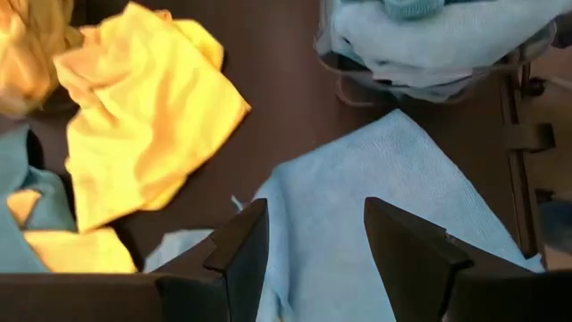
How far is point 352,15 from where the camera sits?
0.224 m

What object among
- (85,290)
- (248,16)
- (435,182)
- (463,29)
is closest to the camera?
(85,290)

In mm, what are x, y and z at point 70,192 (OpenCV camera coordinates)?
(-285, 38, 374)

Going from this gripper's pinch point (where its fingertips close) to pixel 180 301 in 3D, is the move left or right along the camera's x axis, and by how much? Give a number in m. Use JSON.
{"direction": "left", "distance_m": 0.026}

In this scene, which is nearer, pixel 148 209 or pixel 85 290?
pixel 85 290

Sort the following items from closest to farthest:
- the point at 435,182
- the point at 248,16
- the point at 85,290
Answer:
the point at 85,290 < the point at 435,182 < the point at 248,16

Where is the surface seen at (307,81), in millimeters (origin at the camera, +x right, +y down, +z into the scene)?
(22, -98, 346)

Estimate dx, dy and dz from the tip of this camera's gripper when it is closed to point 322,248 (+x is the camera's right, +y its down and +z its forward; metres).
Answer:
(0.025, 0.068, 0.190)

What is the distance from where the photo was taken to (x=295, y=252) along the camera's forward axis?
0.300 metres

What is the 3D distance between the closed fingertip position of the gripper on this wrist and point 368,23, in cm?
17.4

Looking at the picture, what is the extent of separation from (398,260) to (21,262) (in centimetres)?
42.2

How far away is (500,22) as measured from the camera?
195mm

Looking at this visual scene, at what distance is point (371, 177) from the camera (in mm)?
302

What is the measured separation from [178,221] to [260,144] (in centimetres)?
13.5

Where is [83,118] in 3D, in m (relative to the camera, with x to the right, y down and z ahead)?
(-0.246, -0.055, 0.344)

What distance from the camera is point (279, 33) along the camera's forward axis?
1.188ft

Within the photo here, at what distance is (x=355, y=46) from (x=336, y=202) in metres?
0.154

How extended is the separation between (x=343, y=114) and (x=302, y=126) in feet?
0.161

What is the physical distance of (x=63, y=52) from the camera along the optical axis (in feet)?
1.261

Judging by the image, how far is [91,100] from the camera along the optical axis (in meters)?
0.344

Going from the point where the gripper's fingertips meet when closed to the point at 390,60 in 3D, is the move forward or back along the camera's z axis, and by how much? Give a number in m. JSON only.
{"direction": "forward", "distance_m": 0.116}

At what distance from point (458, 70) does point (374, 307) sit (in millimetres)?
223

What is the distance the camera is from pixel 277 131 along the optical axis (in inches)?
13.50

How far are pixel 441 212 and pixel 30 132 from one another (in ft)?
1.765

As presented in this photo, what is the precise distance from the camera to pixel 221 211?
1.112 ft

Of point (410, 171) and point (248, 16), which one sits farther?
point (248, 16)

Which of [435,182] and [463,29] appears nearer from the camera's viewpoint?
[463,29]
